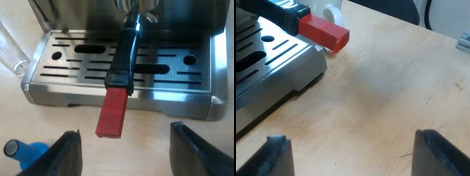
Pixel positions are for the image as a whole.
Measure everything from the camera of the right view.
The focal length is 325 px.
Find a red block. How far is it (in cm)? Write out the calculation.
Location: (324, 33)
Edge pixels: (301, 18), (345, 45)
Span in the image = sqrt((345 - 301)**2 + (45 - 18)**2) = 52 px
Physical span ~ 4.9 cm
Distance from the camera = focal length * physical span / span in the image = 325 * 4.9 / 52 = 30.6 cm
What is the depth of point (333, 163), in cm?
37.5
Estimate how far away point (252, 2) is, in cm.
32.9
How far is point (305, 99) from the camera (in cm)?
45.6
